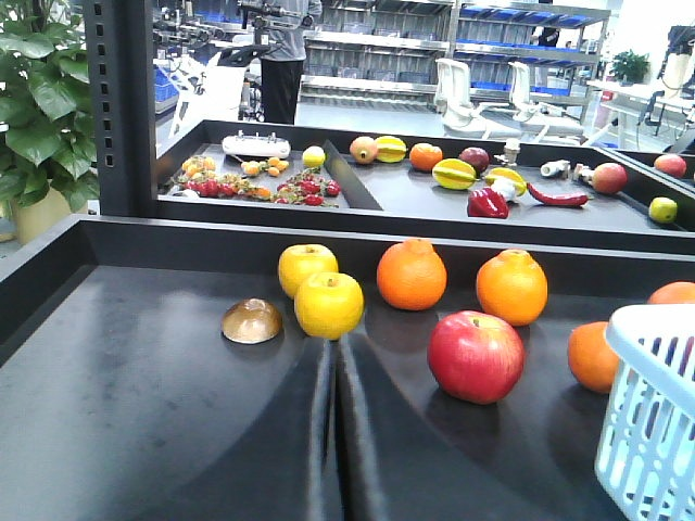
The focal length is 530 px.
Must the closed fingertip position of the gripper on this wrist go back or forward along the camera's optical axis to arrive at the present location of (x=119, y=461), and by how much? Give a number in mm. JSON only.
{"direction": "forward", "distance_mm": 321}

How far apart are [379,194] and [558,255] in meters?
0.50

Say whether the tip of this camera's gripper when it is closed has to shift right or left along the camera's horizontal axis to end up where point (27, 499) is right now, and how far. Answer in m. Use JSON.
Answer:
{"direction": "left", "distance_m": 0.227}

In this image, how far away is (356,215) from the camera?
892mm

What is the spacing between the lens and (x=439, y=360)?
1.797ft

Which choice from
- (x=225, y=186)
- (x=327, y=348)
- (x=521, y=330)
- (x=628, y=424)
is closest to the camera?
(x=327, y=348)

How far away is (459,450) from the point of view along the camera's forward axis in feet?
1.63

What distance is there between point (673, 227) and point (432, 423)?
0.95 meters

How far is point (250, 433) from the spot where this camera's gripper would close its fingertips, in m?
0.04

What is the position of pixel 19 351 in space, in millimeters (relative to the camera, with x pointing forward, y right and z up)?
(562, -329, -114)

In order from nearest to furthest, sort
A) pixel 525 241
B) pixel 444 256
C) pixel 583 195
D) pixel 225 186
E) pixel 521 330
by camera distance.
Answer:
1. pixel 521 330
2. pixel 444 256
3. pixel 525 241
4. pixel 225 186
5. pixel 583 195

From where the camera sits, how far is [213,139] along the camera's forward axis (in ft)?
5.00

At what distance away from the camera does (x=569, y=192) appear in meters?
1.38

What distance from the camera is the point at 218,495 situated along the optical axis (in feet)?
0.20

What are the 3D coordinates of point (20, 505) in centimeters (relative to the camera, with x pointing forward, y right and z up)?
(39.2, -23.0, -19.2)

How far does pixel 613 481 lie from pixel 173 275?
58.3cm

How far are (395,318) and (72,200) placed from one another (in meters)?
1.77

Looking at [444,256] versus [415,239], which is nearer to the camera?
[415,239]

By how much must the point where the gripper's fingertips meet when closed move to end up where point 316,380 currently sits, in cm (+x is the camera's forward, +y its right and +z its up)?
(-2.6, -0.4, 0.6)

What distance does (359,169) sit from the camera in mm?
1433

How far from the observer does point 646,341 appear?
1.507 feet

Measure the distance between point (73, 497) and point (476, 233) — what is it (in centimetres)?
69.6

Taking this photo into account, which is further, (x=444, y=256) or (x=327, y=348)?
(x=444, y=256)

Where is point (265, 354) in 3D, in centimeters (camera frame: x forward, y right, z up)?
(60.9, -8.0, -12.9)

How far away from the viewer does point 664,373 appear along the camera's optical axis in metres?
0.37

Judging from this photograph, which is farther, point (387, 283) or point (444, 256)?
point (444, 256)

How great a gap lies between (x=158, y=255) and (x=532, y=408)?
53.4cm
